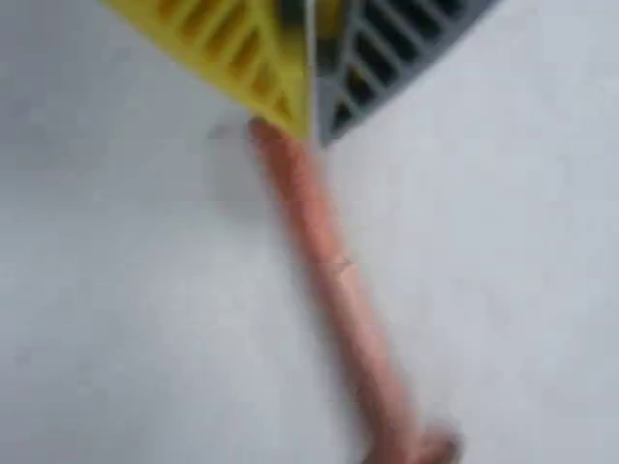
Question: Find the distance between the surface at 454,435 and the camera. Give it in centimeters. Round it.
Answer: 15 centimeters

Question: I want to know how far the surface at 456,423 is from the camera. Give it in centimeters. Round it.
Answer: 15 centimeters

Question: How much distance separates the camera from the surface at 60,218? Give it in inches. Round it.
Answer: 7 inches

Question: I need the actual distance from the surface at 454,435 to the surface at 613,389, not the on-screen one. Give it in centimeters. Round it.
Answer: 6 centimeters

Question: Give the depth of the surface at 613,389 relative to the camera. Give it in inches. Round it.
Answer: 6 inches

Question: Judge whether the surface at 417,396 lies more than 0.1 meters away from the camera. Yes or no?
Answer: yes

